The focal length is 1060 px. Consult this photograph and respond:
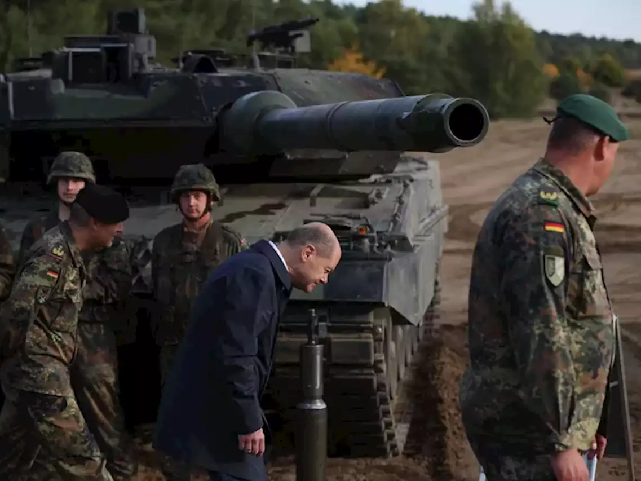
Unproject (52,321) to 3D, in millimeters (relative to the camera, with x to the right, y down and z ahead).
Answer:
(-1197, 360, 4721)

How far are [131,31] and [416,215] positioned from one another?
293cm

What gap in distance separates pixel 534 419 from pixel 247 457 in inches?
43.9

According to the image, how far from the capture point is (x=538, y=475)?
3283 millimetres

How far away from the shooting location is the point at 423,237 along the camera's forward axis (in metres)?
7.80

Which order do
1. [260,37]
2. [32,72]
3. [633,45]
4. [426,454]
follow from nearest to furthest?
[426,454] < [32,72] < [260,37] < [633,45]

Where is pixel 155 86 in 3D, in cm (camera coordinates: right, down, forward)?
(-117, -109, 750)

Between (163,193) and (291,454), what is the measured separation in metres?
1.98

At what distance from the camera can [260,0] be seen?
3821cm

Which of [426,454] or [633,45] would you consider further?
[633,45]

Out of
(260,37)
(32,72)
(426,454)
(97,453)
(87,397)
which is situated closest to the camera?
(97,453)

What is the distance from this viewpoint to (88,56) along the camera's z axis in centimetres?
774

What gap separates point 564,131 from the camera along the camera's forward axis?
3348mm

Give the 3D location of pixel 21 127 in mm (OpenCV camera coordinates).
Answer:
(-2066, -784, 7318)

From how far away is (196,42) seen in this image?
32.0 meters

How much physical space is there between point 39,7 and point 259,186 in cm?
2247

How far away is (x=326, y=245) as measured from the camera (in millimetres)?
3856

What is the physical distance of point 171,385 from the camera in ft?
12.7

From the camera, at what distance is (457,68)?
3612cm

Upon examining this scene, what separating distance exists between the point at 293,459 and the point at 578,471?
407 centimetres

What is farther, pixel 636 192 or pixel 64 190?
pixel 636 192

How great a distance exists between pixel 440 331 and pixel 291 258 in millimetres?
7893

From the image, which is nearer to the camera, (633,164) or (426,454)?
(426,454)
